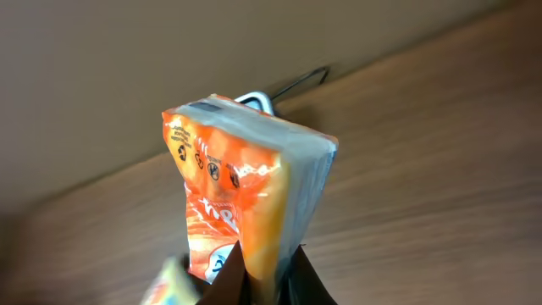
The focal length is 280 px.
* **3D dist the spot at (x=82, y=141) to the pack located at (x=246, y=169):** 57 cm
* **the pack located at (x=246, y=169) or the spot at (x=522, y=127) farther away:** The spot at (x=522, y=127)
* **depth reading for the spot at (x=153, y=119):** 49 cm
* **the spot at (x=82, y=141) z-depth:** 51 cm
